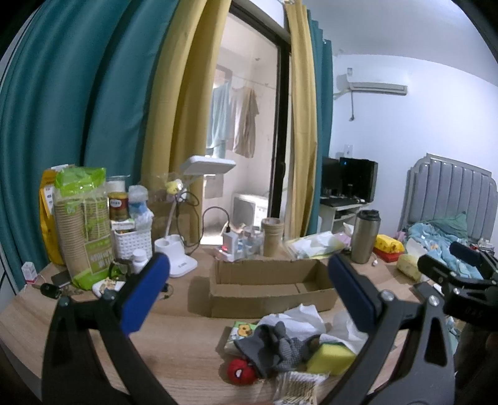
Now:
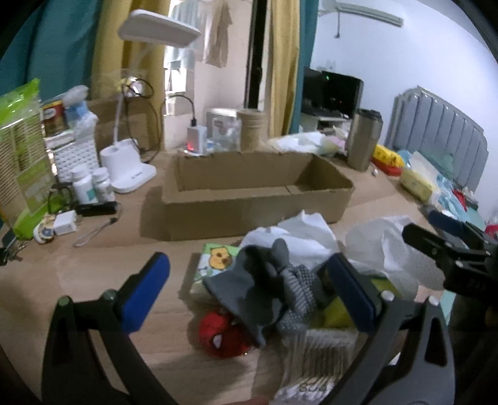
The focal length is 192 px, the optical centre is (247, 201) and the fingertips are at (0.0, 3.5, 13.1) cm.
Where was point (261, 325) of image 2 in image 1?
[266, 367]
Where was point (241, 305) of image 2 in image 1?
[255, 355]
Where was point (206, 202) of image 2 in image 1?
[238, 298]
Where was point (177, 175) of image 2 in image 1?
[216, 273]
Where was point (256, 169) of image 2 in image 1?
[273, 272]
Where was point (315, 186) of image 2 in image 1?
[317, 283]
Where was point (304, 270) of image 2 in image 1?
[296, 340]
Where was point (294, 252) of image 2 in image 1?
[291, 329]
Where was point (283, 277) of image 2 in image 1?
[280, 341]
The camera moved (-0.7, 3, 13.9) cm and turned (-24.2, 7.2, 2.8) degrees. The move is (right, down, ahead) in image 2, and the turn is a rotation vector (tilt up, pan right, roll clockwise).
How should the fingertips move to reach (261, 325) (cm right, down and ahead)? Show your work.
In image 1: (266, 367)
Lens distortion: too large to triangulate
Depth by eye ≈ 13.3 cm
Right of the camera ≈ 1.2 cm
Down from the camera ≈ 10.1 cm
From the fingertips = (right, down, depth) - fingertips = (1.2, 10.1, 13.3) - (0.0, 3.5, 13.1) = (1.2, 6.6, 0.2) cm
Would closing now pinch that exact spot? no
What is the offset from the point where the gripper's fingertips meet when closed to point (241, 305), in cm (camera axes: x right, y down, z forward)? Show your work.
In image 1: (255, 355)
Lens distortion: too large to triangulate
Depth by eye ≈ 14.0 cm
Right of the camera ≈ -0.5 cm
Down from the camera ≈ 8.5 cm
From the fingertips = (right, down, depth) - fingertips = (-0.5, 8.5, 14.0) - (0.0, 3.5, 13.1) = (-0.5, 5.0, 0.9) cm
Would closing now pinch that exact spot? no
